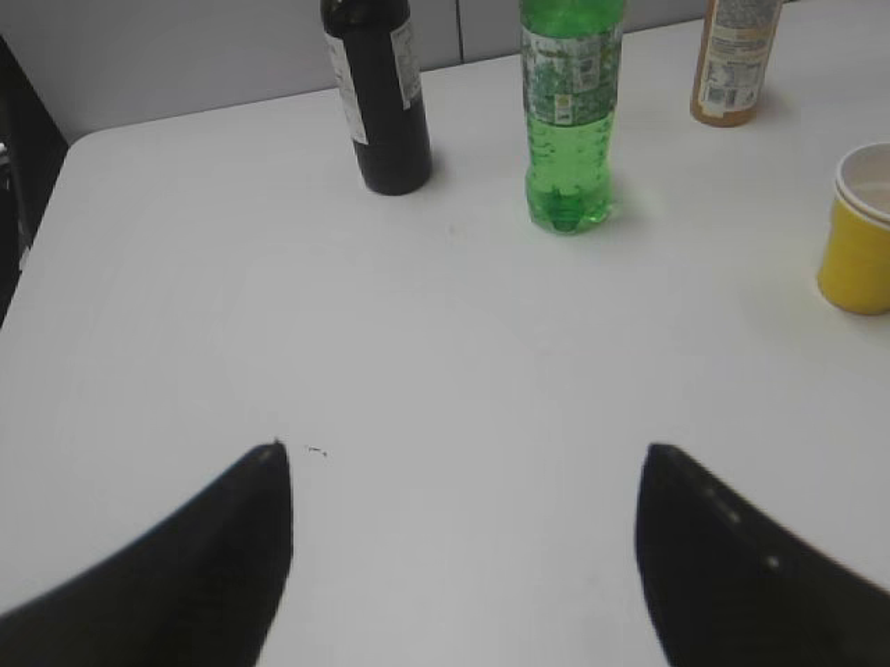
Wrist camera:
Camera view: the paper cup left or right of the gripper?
right

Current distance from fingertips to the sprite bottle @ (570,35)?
about 0.325 m

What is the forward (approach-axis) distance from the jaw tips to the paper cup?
about 0.277 m

